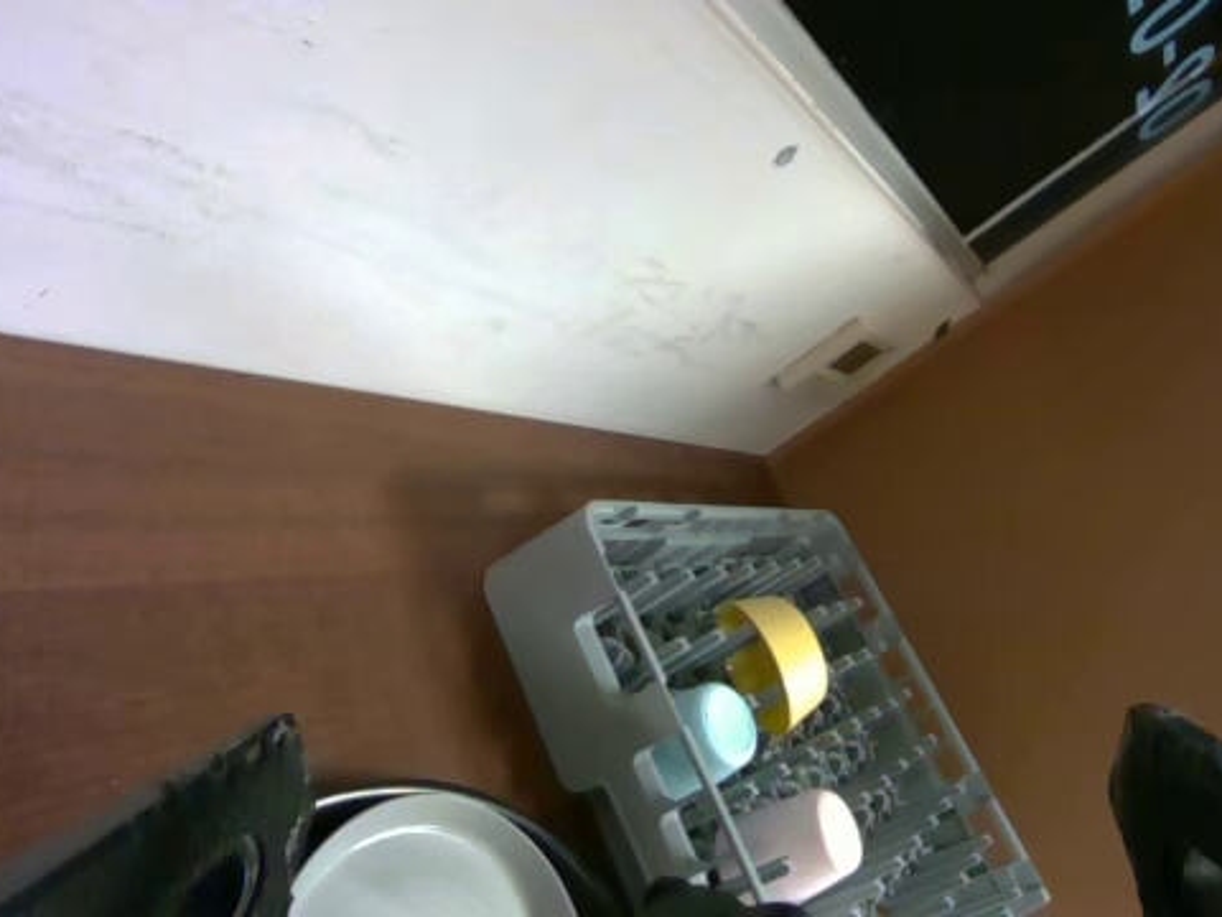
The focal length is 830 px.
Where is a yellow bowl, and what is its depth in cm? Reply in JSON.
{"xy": [780, 663], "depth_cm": 65.1}
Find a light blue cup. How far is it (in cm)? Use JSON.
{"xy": [711, 709], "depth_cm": 54.3}
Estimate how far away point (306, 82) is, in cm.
38.3
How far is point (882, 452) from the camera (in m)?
1.123
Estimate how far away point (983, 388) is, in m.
1.062
